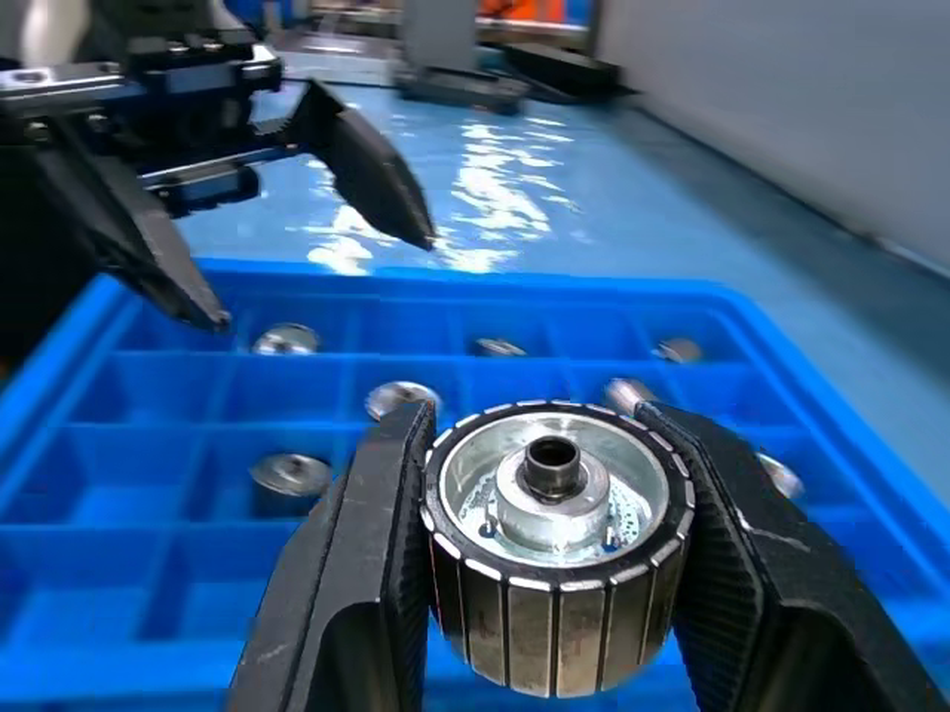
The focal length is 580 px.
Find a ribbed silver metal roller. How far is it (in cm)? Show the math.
Position in the image: (558, 505)
Edges: (431, 538), (683, 561)
Span in the image = sqrt((683 - 431)^2 + (561 - 538)^2) = 253 px
Real span ≈ 3.0 cm
Distance from the camera = focal length * real span / span in the image = 580 * 3.0 / 253 = 6.9 cm
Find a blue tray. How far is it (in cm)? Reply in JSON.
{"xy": [183, 542], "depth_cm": 19.5}
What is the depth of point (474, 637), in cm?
7.4
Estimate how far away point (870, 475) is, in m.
0.222
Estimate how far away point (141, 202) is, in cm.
15.4
